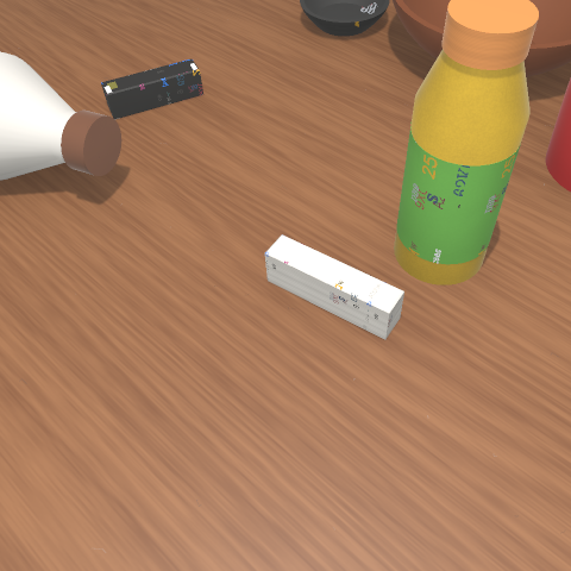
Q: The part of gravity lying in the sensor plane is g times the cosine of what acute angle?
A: approx. 51°
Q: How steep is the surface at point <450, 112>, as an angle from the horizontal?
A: approx. 70°
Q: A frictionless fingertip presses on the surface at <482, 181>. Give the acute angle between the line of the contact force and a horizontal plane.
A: approx. 0°
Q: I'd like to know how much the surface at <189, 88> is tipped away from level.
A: approx. 90°
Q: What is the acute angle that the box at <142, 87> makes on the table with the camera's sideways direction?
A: approx. 24°
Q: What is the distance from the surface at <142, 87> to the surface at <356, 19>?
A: approx. 15.1 centimetres
